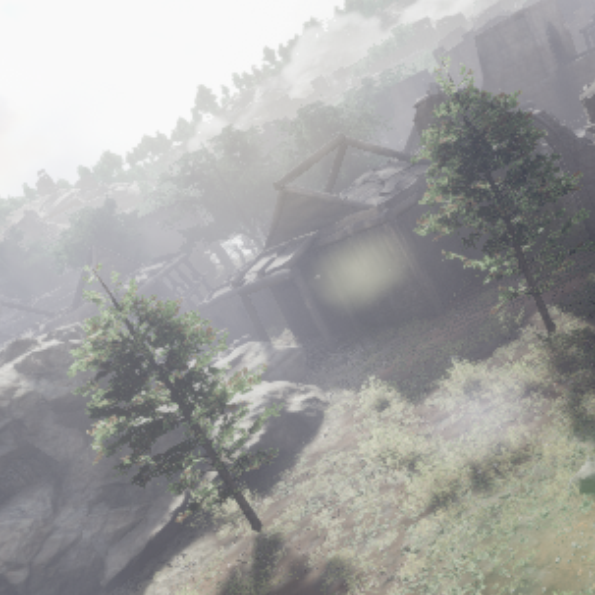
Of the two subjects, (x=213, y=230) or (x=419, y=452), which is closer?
(x=419, y=452)

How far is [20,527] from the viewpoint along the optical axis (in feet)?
65.7

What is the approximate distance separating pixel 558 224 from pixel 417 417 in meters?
16.4

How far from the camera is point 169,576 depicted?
18238mm

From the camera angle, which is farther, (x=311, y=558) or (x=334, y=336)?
(x=334, y=336)

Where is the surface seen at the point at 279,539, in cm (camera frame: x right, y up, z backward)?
(-36, -652, -1690)

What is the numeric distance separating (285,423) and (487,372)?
24.6ft

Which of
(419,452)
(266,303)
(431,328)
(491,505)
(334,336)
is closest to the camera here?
(491,505)

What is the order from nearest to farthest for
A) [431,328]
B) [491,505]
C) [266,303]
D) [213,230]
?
[491,505] < [431,328] < [266,303] < [213,230]

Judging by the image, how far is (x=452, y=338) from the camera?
22.8m

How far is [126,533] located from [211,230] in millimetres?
39572

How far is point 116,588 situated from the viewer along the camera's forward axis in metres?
19.1

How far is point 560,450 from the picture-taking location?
13841mm

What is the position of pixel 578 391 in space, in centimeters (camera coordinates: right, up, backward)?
(771, -258, -1598)

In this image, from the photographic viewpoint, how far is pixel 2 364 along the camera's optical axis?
25455mm

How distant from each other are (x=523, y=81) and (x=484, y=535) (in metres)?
38.2

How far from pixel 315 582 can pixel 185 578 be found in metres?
4.77

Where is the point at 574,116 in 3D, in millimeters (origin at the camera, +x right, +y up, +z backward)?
(19814, 12844, -42586)

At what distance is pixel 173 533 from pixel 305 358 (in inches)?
435

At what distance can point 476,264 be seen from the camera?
1993 centimetres

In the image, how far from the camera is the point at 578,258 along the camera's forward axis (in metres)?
24.9

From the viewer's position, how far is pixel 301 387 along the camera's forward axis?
81.6ft

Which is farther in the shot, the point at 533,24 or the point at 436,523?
the point at 533,24
